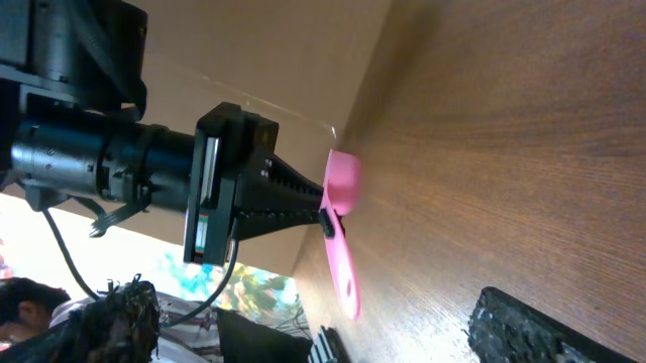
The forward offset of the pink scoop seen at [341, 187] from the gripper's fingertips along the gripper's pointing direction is 12.0 centimetres.
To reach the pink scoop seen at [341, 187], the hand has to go right.
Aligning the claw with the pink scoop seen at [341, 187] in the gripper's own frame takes 1.3 centimetres to the right and 2.0 centimetres down.
